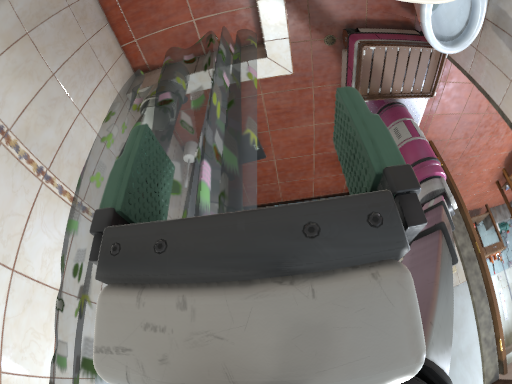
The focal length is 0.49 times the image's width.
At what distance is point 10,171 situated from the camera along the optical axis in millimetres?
468

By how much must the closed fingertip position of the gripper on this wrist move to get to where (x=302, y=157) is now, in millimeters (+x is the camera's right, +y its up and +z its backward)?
(389, 251, -1891)

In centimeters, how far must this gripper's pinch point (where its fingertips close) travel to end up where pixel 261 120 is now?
161.6

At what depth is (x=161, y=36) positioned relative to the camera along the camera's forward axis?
1055 mm

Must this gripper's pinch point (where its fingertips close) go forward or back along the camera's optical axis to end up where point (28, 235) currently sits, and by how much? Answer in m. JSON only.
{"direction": "forward", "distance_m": 0.387}

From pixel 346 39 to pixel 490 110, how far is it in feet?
5.627

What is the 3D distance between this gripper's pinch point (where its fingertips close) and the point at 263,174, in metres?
2.062

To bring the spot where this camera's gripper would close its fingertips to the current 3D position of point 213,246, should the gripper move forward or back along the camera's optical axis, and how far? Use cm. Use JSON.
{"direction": "back", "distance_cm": 6.1}

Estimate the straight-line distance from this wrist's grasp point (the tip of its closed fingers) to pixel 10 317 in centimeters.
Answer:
79.1

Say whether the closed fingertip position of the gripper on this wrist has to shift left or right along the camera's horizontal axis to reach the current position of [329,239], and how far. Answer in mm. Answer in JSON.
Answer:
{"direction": "right", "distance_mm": 25}

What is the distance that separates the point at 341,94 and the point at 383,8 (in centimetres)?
145.3

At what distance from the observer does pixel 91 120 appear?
2.829ft

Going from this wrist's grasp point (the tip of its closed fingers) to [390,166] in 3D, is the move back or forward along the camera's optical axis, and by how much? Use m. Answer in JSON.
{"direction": "back", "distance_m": 0.052}

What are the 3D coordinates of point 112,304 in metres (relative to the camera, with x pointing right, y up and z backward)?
(-0.042, -0.033, -0.060)

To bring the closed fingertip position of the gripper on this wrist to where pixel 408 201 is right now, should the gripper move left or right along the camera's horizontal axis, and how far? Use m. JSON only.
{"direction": "right", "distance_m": 0.055}

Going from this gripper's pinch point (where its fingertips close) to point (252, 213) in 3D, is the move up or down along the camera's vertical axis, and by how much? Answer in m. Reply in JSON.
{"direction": "down", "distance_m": 0.038}

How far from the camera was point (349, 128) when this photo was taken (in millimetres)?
97

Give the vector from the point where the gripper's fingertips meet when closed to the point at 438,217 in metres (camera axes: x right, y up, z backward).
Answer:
(0.406, -0.088, -0.317)

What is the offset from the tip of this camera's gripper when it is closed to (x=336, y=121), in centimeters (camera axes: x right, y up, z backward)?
(4.7, 0.4, 0.8)

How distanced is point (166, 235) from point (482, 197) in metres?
4.628
